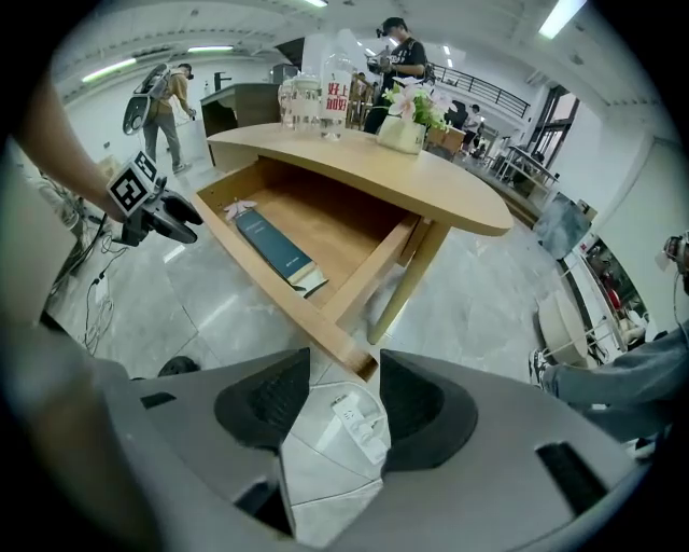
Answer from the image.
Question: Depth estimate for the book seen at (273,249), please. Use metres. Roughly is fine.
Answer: I'd say 0.21m.

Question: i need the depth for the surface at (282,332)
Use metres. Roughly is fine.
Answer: Around 0.47m.

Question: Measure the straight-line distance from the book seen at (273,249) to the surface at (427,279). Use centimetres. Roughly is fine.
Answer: Estimated: 70cm.

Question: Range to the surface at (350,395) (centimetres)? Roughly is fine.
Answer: About 39cm from the camera.

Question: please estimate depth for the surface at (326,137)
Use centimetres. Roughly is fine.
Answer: Looks like 32cm.

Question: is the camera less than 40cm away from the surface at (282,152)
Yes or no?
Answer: Yes.

